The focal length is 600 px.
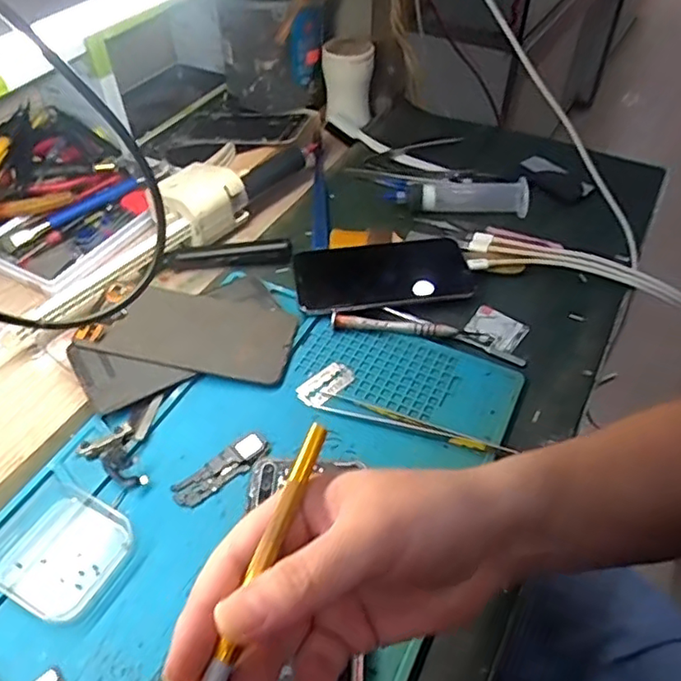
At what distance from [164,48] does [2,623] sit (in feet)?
2.19

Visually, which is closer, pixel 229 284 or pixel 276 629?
pixel 276 629

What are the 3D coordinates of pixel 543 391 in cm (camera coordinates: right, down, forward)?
(13.8, 3.5, 41.0)

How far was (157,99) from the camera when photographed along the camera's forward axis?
2.384 ft

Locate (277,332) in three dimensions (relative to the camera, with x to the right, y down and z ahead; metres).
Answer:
(-0.047, -0.006, 0.445)

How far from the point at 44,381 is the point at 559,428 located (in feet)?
1.14

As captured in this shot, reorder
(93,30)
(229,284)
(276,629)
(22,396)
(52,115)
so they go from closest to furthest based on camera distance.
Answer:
1. (276,629)
2. (22,396)
3. (229,284)
4. (93,30)
5. (52,115)

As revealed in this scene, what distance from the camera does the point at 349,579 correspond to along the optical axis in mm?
209

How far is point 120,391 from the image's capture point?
407 millimetres

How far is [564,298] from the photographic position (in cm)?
47.1

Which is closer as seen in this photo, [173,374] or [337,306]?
[173,374]

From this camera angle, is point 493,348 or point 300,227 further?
point 300,227

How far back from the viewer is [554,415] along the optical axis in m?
0.40

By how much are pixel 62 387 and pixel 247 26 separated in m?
0.41

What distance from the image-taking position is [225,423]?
0.40 meters

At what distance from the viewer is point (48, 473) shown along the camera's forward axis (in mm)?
372

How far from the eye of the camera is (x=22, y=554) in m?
0.33

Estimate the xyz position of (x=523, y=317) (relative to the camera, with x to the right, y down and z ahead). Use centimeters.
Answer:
(14.0, -1.8, 46.0)

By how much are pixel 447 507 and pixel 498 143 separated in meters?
0.51

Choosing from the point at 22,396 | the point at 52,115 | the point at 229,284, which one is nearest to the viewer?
the point at 22,396

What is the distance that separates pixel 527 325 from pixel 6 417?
1.230 ft

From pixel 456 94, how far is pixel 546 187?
150 millimetres

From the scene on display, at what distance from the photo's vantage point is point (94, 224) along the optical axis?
55.0cm
